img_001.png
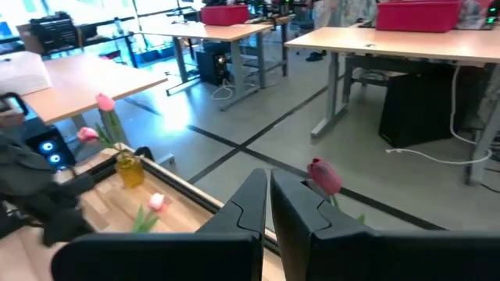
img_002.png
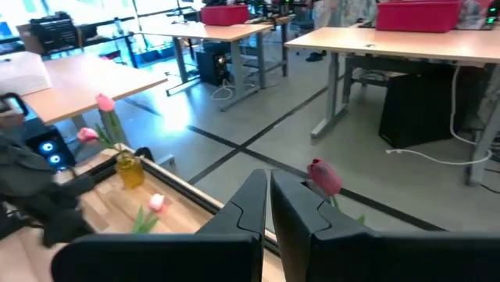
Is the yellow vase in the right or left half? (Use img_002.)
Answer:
left
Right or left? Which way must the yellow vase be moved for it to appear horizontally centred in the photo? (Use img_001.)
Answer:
right
